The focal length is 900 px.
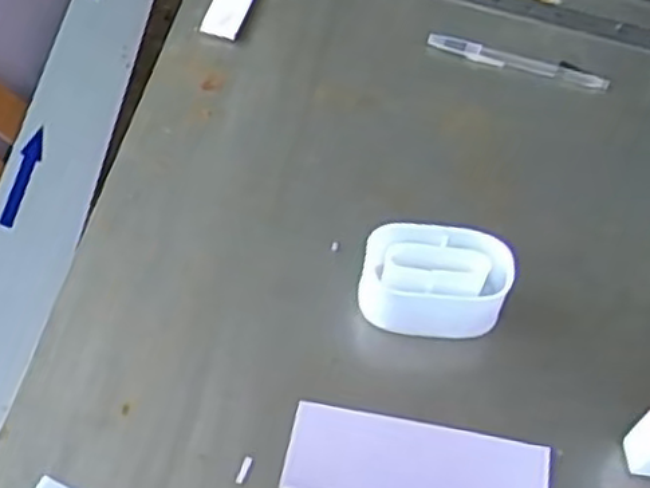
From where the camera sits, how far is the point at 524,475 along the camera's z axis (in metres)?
0.488

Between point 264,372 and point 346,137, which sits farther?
point 346,137

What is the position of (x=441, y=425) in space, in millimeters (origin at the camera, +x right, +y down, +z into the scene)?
(65, 101, 503)

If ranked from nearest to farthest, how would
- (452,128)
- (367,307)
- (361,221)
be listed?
(367,307) → (361,221) → (452,128)

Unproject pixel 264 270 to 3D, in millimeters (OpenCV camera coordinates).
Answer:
(-38, 17, 572)

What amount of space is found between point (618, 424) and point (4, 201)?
45.61 inches

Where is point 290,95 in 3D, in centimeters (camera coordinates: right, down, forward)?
(-2.6, -10.9, 66.1)

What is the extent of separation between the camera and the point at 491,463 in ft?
1.614

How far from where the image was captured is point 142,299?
1.824ft

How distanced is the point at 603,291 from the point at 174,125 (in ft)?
1.015

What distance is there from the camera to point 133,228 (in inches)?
23.21

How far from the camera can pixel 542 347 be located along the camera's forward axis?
1.816ft

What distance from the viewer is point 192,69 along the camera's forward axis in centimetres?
66.8

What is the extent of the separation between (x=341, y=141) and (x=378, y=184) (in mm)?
51

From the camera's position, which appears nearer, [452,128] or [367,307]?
[367,307]

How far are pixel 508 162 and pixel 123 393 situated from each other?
30.9cm

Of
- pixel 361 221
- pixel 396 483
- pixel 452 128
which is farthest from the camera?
pixel 452 128

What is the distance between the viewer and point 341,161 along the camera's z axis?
0.622 m

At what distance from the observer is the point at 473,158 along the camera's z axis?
0.635 meters

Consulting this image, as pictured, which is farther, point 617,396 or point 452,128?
point 452,128

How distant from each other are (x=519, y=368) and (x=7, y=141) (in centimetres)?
117.7

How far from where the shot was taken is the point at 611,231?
61.0 centimetres

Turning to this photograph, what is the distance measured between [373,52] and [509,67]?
0.105m
